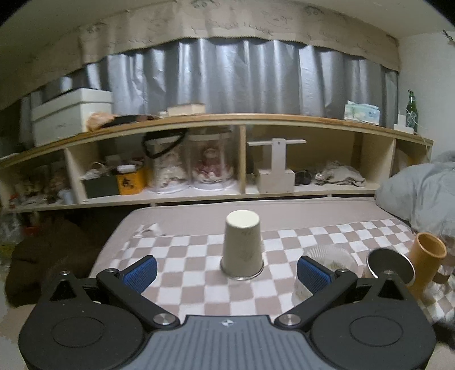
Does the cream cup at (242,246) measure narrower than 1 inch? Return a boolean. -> False
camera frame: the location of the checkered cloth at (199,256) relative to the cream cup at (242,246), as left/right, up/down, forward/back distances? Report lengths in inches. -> Left by 3.2 inches, down by 1.4 inches, forward by 3.1 inches.
